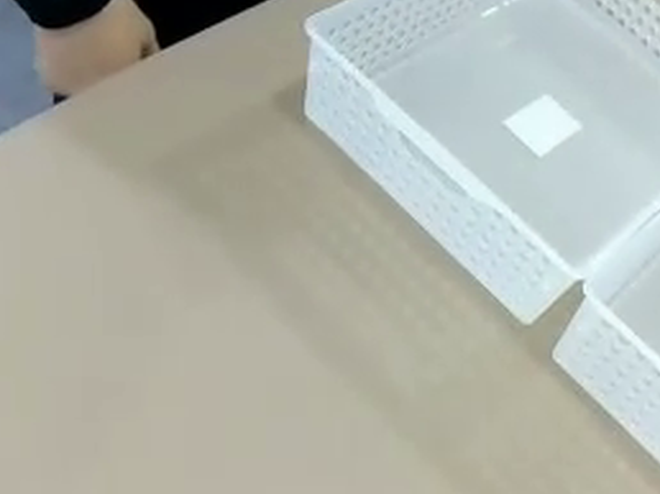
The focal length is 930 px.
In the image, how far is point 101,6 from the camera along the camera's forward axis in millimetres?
610

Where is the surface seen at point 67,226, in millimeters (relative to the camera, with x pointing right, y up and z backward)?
(-146, 12, -502)

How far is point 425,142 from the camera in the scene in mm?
487

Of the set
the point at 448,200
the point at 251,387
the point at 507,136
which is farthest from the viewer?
the point at 507,136

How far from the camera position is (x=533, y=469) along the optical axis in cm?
47.6

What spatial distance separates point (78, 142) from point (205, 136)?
7.7 cm

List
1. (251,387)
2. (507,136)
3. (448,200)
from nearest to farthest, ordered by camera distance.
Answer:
(251,387)
(448,200)
(507,136)

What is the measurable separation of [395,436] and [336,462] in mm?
35

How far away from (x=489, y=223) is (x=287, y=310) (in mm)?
118

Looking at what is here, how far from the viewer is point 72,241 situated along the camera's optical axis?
497 mm

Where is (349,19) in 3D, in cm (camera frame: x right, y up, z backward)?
(1.0, 13.6, -54.3)

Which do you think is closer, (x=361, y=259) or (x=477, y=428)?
(x=477, y=428)

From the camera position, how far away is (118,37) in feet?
2.100

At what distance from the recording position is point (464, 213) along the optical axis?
1.651 ft

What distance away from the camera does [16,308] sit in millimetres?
469

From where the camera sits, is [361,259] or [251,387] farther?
[361,259]

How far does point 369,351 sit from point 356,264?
5.5cm

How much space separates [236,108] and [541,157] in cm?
20.0

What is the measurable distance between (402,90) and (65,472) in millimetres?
326

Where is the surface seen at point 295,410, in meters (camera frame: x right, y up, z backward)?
(-0.018, -0.083, -0.469)

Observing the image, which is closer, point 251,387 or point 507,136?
point 251,387

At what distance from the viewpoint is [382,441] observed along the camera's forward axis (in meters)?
0.469

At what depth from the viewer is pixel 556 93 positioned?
0.635 metres
